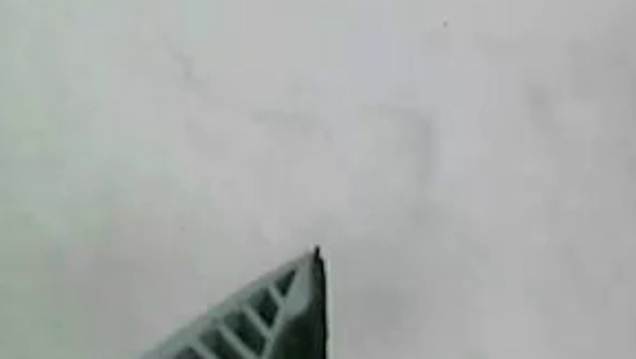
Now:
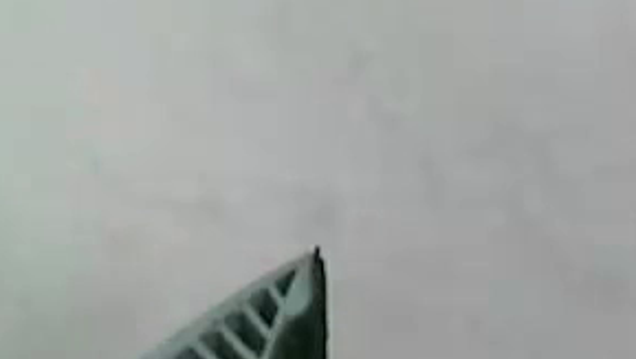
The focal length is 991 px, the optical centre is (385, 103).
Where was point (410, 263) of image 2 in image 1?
[510, 203]
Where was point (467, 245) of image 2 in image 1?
[572, 190]
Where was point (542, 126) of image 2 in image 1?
out of view
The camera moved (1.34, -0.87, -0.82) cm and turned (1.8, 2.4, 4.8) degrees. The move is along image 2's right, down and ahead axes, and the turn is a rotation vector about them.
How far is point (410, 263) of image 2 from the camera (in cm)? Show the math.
Match in image 1: (510, 203)
Lens distortion: small
Without the rotation = (510, 203) rotated by (-1.8, -2.4, -4.8) degrees = (478, 225)
Shift in x = 478 - 410 = 68 px
Pixels from centre = 478 - 385 = 93 px
Depth = (focal length * move right - pixels from centre * move ahead) / shift = (991 * 1.34 - 93 * (-0.82)) / 68 = (1327.94 - (-76.26)) / 68 = 1404.2 / 68 = 20.7 cm
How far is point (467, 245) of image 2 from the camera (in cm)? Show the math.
Match in image 1: (572, 190)
Lens distortion: small
Without the rotation = (572, 190) rotated by (-1.8, -2.4, -4.8) degrees = (538, 207)
Shift in x = 538 - 467 = 71 px
Pixels from centre = 538 - 385 = 153 px
Depth = (focal length * move right - pixels from centre * move ahead) / shift = (991 * 1.34 - 153 * (-0.82)) / 71 = (1327.94 - (-125.46)) / 71 = 1453.4 / 71 = 20.5 cm
